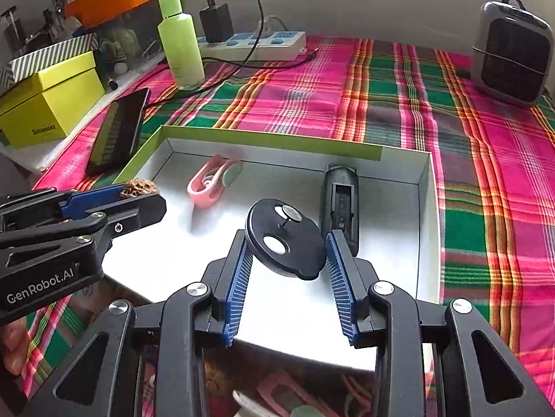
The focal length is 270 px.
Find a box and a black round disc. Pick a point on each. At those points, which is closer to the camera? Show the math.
Box: at (65, 101), depth: about 33.7 cm
Black round disc: at (304, 258), depth: about 10.8 cm
Comparison: 10.8 < 33.7
Closer to the camera: black round disc
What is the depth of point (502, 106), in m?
0.265
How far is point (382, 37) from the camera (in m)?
0.478
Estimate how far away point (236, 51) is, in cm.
40.0
